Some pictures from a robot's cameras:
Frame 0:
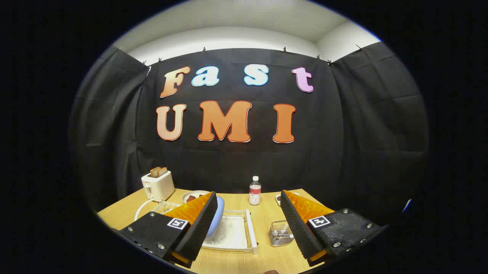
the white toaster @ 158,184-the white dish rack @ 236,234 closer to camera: The white dish rack
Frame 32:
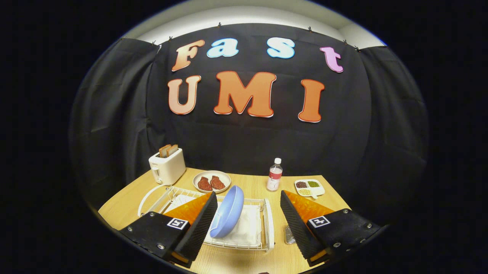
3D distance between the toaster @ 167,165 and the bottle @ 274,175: 19.1 inches
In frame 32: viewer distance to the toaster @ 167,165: 18.9 inches
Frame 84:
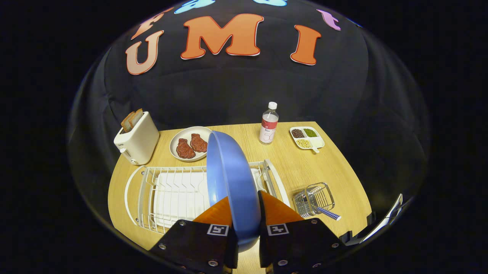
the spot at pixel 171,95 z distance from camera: 19.8 inches
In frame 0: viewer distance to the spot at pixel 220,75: 30.2 inches
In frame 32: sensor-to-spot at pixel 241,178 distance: 26.2 inches
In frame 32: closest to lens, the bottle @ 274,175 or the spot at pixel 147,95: The bottle @ 274,175
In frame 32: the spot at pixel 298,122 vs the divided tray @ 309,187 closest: The divided tray @ 309,187
